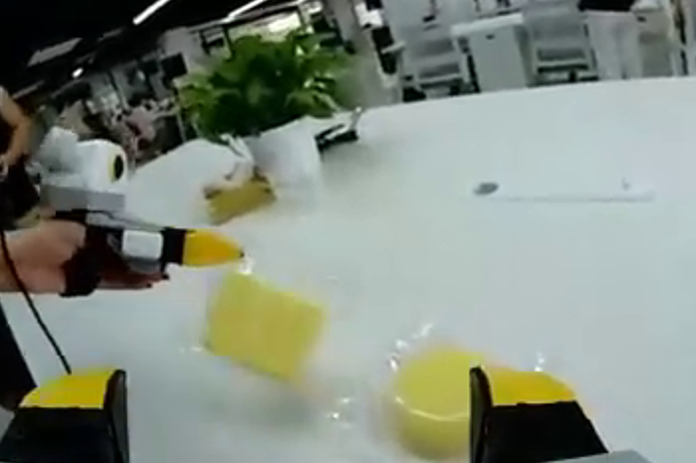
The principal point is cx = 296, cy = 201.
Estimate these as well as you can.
Can you work out the 3D position of the potted plant relative to the camera? Please use x right, y forward, z up and give the numbers in millimeters. Answer: [-44, 817, 215]
